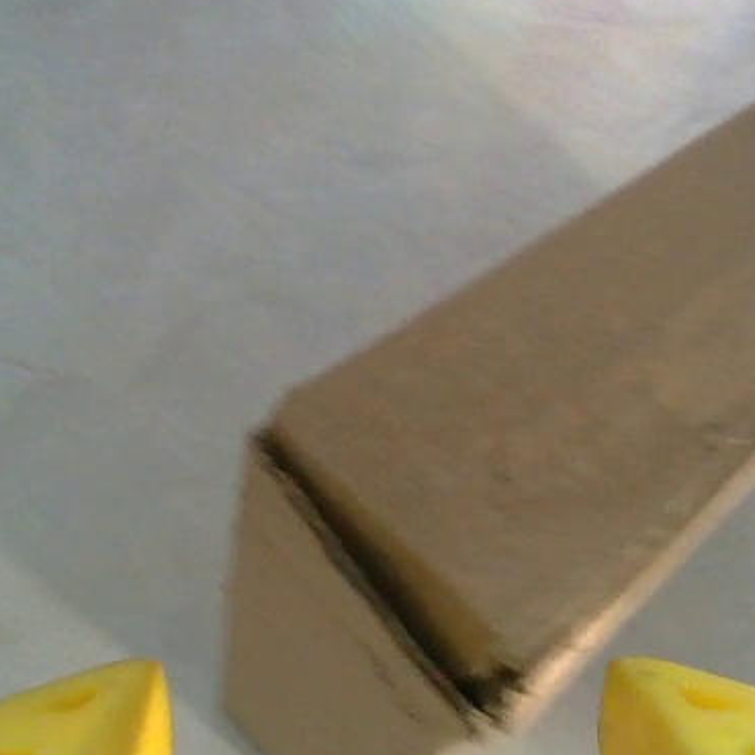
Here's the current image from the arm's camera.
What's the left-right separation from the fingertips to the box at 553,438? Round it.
Approximately 1in right.
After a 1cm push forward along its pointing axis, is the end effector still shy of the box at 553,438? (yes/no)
yes
